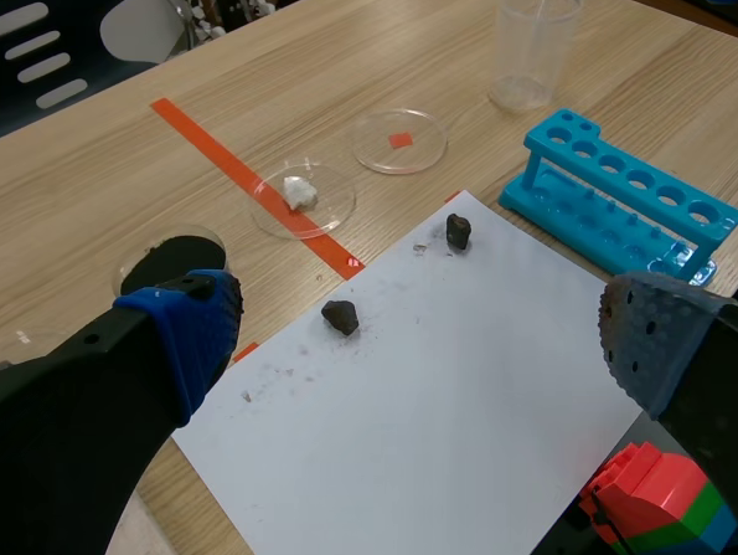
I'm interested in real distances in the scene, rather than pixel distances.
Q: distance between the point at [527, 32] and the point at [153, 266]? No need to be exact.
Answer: about 0.37 metres
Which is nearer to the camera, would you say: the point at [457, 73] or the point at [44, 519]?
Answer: the point at [44, 519]
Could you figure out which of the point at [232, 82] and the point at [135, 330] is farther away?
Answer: the point at [232, 82]
